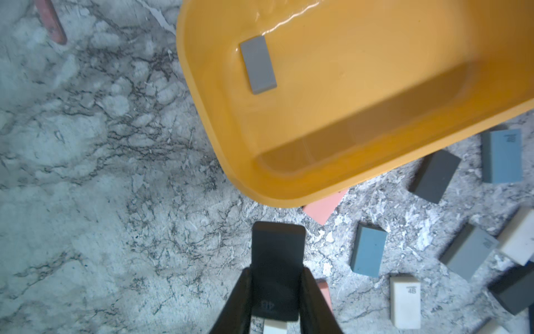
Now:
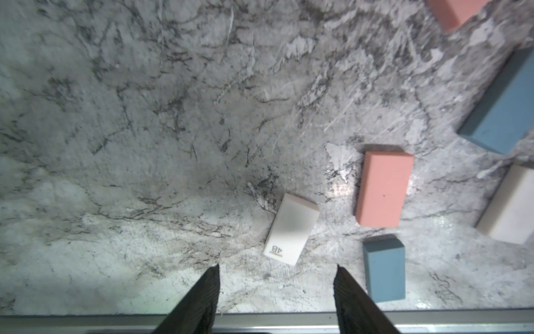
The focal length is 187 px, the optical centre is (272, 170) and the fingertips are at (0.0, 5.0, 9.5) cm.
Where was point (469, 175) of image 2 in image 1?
[369, 287]
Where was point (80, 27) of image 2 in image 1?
[150, 253]
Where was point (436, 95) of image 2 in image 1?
[330, 249]
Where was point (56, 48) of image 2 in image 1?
[138, 264]
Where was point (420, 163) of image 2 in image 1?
[337, 286]
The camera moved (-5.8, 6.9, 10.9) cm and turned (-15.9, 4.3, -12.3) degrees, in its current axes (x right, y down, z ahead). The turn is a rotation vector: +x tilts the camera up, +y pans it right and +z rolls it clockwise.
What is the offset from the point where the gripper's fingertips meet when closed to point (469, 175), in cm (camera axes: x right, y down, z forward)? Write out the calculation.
Same point in image 1: (369, 287)
Lens distortion: small
Without the rotation = (369, 287) rotated by (15.9, -4.3, 12.3) degrees = (323, 235)
Disparity in x = 323 − 469 = -146 px
Pixels from centre = 323 − 272 = 51 px
Depth = (focal length × move right − pixels from centre × move ahead) ÷ disparity = (187 × (-5.8) − 51 × 10.9) ÷ (-146) = (-1084.6 − 555.9) ÷ (-146) = -1640.5 ÷ (-146) = 11.2 cm
Right of the camera = (x − centre x) × depth ÷ focal length = (469 − 272) × 11.2 ÷ 187 = 11.8 cm
Down from the camera = (y − centre y) × depth ÷ focal length = (175 − 170) × 11.2 ÷ 187 = 0.3 cm
From the fingertips = (right, down, depth) − fingertips = (11.8, 0.3, 11.2) − (0.0, 5.0, 9.5) = (11.8, -4.7, 1.7) cm
Would the fingertips close on that exact spot? no
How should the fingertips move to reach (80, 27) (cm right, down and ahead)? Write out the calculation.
Same point in image 1: (150, 253)
Lens distortion: small, but non-square pixels can throw off triangulation
Depth ≈ 10.2 cm
Right of the camera ≈ -10.5 cm
Down from the camera ≈ -7.3 cm
From the fingertips = (right, down, depth) − fingertips = (-10.5, -7.3, 10.2) − (0.0, 5.0, 9.5) = (-10.5, -12.3, 0.7) cm
Would the fingertips close on that exact spot? no
